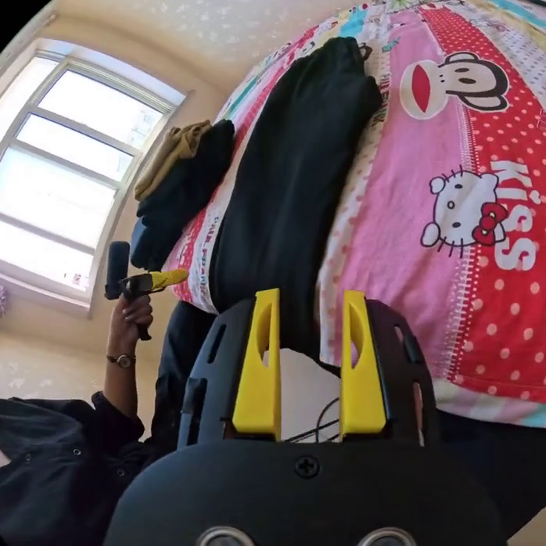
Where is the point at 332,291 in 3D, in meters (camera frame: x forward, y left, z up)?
(0.211, -0.058, -0.018)

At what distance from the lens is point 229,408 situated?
0.201 feet

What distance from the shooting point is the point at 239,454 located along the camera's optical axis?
43mm

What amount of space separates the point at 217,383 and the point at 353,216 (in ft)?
0.683

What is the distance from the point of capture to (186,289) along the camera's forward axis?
543 mm

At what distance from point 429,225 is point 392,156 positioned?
0.372 feet

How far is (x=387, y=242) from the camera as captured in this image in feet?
0.591

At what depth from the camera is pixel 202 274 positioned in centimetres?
46.5

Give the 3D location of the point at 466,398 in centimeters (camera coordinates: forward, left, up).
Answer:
(10.3, -14.2, -9.1)

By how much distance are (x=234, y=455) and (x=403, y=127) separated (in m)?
0.337

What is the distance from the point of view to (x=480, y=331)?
10.3cm

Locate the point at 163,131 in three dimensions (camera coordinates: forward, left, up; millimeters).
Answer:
(1409, 866, 1087)

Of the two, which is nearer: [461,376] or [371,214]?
[461,376]

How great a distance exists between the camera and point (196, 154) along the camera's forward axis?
1.888 feet

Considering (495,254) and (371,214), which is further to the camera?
(371,214)

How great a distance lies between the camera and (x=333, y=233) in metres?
0.231

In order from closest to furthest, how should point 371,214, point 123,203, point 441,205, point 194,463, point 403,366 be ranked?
point 194,463, point 403,366, point 441,205, point 371,214, point 123,203

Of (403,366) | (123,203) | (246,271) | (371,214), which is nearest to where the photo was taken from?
(403,366)

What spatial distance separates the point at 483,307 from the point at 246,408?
161mm

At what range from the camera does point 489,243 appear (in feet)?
0.361

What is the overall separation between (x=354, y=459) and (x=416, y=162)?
0.256 metres

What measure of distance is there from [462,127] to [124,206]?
1777 mm

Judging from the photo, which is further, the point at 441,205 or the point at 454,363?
the point at 441,205
